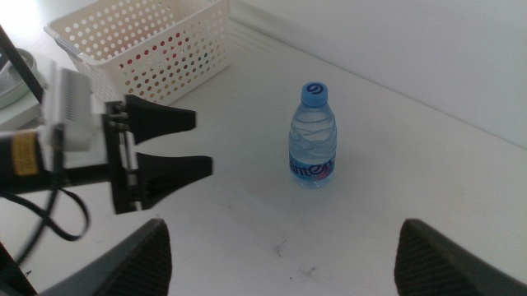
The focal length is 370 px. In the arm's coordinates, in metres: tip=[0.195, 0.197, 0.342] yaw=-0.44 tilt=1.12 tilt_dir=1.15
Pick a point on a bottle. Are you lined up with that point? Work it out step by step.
Bottle: pixel (314, 124)
Going straight down, the gripper lands: below the image
Offset right in the image ≈ 0.044 m
Offset up in the image ≈ 0.270 m
Image right, in the arm's axes = (cos(yaw), sin(yaw)) = (cos(-0.44), sin(-0.44)) = (0.905, -0.426)
Image up, in the arm's axes = (-sin(yaw), cos(yaw)) = (0.426, 0.905)
Move = offset right × image right + offset up × image up = 0.044 × (0.905, -0.426) + 0.270 × (0.426, 0.905) = (0.155, 0.226) m
Target = tip + move = (0.195, 0.197) + (0.155, 0.226) = (0.350, 0.423) m
Length of the move = √(0.155² + 0.226²) = 0.274 m
Lined up (within 0.02 m)? 0.274 ≥ 0.02, so no
